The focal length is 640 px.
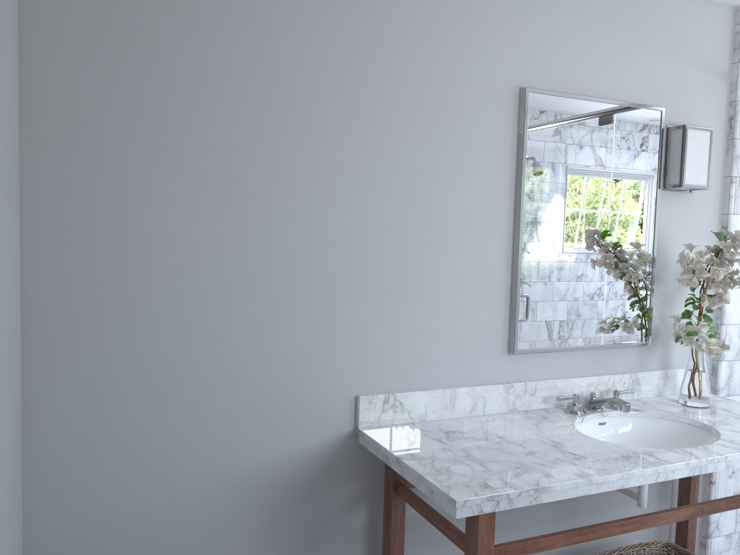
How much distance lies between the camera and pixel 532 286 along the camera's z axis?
2395 mm

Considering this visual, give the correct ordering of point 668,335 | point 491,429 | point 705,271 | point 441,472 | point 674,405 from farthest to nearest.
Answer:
point 668,335, point 674,405, point 705,271, point 491,429, point 441,472

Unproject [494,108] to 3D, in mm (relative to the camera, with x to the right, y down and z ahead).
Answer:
(447, -606, 2300)

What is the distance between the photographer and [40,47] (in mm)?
1708

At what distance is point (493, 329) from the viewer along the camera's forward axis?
2.37m

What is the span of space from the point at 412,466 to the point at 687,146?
5.73 feet

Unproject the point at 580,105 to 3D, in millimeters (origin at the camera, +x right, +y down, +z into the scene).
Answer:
(797, -649, 2424)

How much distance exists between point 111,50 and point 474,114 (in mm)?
1193

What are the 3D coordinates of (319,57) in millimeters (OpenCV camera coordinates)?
(-159, -695, 2023)

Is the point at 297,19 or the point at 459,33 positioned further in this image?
the point at 459,33

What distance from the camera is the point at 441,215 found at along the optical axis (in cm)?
225

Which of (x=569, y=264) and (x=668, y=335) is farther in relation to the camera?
(x=668, y=335)

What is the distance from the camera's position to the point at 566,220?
95.9 inches

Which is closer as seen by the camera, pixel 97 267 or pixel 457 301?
pixel 97 267

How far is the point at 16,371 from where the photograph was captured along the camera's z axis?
162cm

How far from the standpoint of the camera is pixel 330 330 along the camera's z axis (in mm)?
2106

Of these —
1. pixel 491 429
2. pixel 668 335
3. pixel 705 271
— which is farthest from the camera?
pixel 668 335

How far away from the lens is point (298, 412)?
2.08m

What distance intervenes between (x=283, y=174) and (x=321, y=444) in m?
0.89

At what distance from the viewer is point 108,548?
6.15 feet

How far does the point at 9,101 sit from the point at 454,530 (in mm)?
1581

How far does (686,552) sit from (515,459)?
42.4 inches

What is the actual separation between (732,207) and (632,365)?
2.74 feet
